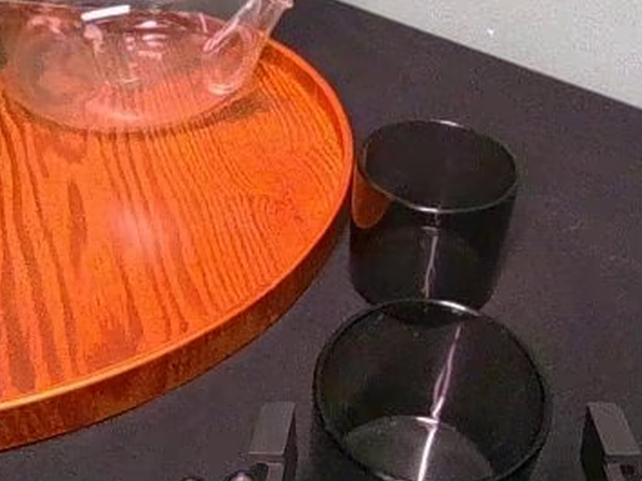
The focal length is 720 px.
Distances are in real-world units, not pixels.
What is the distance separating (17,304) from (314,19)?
31.5 cm

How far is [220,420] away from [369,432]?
2.01 inches

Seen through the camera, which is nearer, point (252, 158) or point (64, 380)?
point (64, 380)

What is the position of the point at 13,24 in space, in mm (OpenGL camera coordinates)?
(-144, 103, -354)

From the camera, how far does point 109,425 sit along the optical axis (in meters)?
0.252

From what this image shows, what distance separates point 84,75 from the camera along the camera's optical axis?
0.354 metres

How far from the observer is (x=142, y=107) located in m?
0.364

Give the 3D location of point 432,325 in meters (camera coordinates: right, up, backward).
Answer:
(0.037, -0.028, -0.238)

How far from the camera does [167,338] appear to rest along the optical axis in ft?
0.904

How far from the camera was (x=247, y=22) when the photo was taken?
34.3cm

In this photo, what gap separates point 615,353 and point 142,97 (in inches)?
9.86

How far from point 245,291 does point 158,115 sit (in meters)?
0.122

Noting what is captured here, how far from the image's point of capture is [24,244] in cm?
31.7

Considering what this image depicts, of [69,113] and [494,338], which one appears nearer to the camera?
[494,338]

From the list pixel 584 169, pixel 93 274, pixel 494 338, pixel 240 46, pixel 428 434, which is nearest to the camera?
pixel 494 338

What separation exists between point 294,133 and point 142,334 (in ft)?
0.504

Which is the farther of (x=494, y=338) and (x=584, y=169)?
(x=584, y=169)

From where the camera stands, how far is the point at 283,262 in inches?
12.16

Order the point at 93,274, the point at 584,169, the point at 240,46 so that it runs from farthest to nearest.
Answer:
the point at 584,169, the point at 240,46, the point at 93,274

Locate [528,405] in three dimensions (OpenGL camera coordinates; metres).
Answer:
(0.063, -0.050, -0.213)

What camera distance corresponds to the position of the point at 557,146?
397mm

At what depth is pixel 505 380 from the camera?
22.7 centimetres

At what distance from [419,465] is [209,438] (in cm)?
7.1
